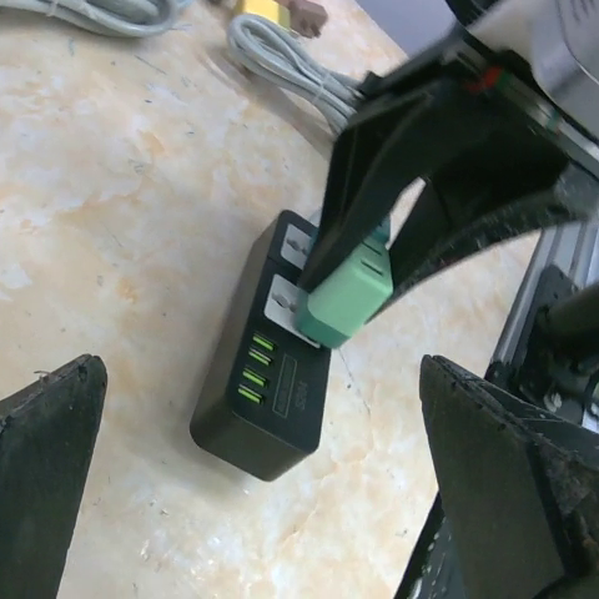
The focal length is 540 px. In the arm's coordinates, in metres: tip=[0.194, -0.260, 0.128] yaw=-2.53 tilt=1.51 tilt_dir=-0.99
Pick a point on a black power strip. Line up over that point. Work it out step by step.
Black power strip: at (261, 404)
Going straight down, the gripper lands at: (138, 486)
Offset right in the image: about 0.035 m
Offset up in the image: about 0.026 m
Image right, in the arm's axes = (cos(yaw), sin(yaw)) = (cos(-2.53), sin(-2.53)) = (-0.819, -0.574)
Image up, in the arm's axes = (-sin(yaw), cos(yaw)) = (0.574, -0.819)
Move = offset right * image right + offset up * image up = 0.035 * (-0.819, -0.574) + 0.026 * (0.574, -0.819) = (-0.014, -0.041) m
New position = tip + move = (0.194, -0.260) + (-0.014, -0.041) = (0.180, -0.301) m
Distance to move = sqrt((-0.014)^2 + (-0.041)^2) = 0.043 m
Already lined up (within 0.02 m)? 0.043 >= 0.02, so no
